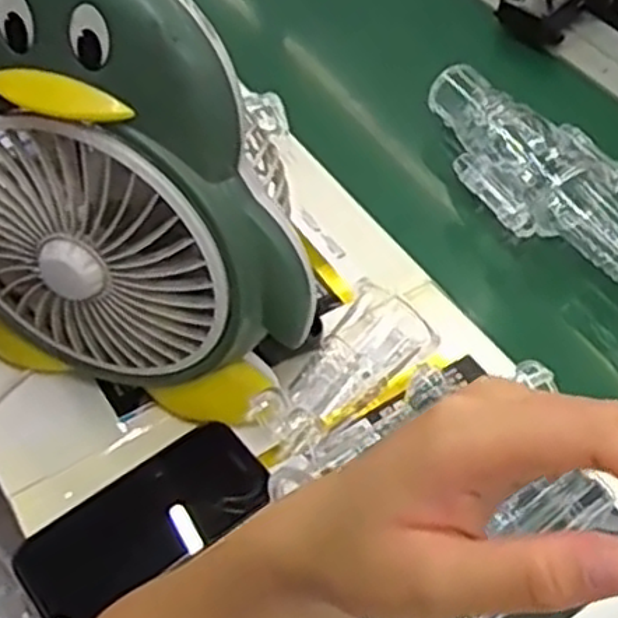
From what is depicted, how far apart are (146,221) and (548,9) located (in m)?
0.554

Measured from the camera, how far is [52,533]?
0.530 metres

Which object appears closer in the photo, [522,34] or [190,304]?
[190,304]

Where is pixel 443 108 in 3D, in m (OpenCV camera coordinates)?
(0.122, -0.181, 0.767)

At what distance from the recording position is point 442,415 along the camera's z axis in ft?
0.746

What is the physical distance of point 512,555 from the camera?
20.7 centimetres

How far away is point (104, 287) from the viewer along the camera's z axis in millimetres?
515

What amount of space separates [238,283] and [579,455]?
31.9 centimetres

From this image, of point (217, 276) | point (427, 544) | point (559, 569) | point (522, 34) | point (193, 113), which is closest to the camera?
point (559, 569)

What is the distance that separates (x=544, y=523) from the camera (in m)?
0.494

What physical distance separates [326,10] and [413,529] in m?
0.999

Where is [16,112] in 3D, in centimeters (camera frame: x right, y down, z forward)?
(-15.3, -10.3, 46.5)

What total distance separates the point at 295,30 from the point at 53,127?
2.475 feet

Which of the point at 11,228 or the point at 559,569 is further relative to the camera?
the point at 11,228

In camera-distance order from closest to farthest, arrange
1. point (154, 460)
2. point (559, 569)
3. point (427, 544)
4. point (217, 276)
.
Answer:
point (559, 569) < point (427, 544) < point (217, 276) < point (154, 460)

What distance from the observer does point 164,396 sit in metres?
0.574

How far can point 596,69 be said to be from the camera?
0.855 m

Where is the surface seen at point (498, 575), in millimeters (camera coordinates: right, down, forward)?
(47, 65, 209)

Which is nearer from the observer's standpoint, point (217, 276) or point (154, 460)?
point (217, 276)

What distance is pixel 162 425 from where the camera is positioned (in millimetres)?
588

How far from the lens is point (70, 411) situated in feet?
2.313

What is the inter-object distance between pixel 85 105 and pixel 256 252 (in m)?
0.118

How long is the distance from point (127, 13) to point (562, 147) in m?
0.390
